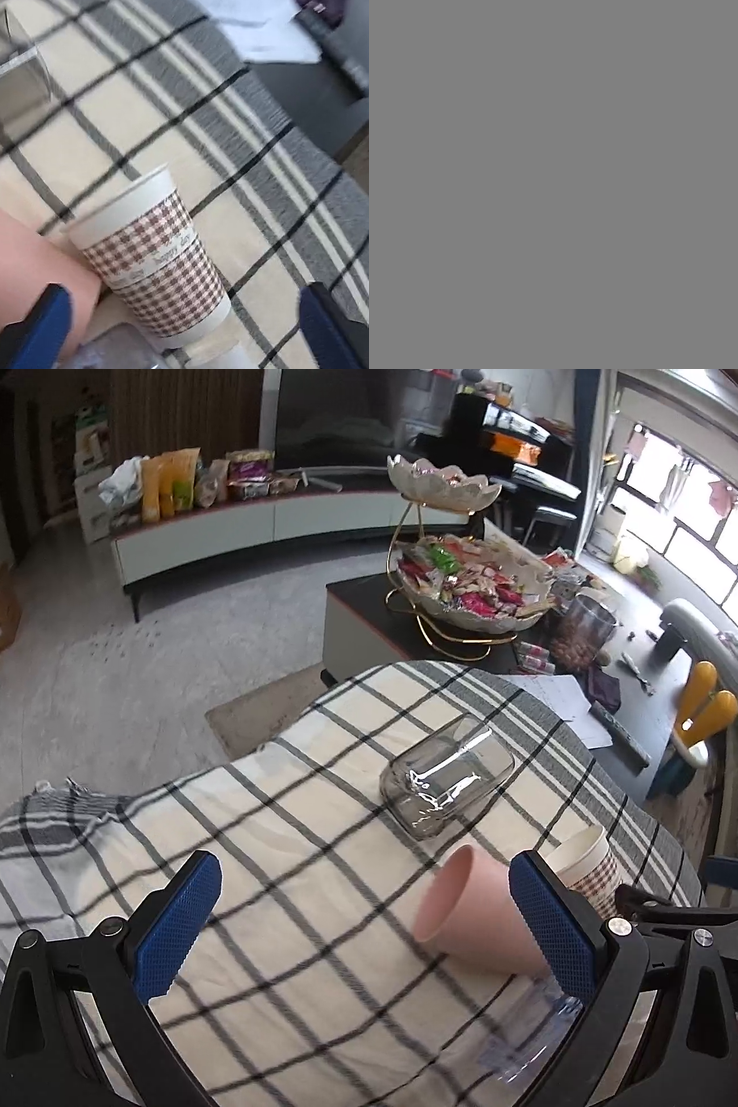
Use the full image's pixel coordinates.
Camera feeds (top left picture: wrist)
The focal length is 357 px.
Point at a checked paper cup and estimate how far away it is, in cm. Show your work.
Position in the image: (156, 259)
Endpoints: (116, 293), (199, 236)
Size in the image = √((199 − 116)² + (293 − 236)²) = 101 px
Actual size ≈ 5.5 cm
Depth = focal length × actual size / size in the image = 357 × 5.5 / 101 = 19.4 cm
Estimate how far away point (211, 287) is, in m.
0.19
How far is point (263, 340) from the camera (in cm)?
24.7
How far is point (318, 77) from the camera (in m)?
0.45
